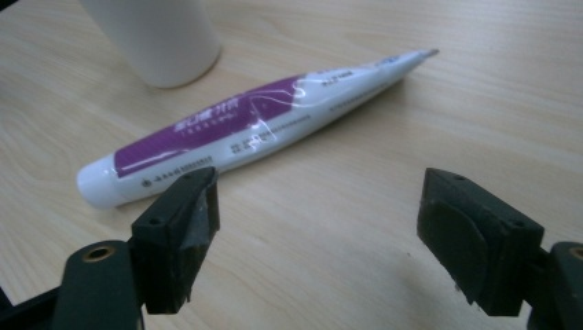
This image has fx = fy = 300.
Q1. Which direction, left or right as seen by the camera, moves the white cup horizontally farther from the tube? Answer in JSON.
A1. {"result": "left"}

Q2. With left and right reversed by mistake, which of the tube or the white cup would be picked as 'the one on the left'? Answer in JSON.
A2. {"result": "the tube"}

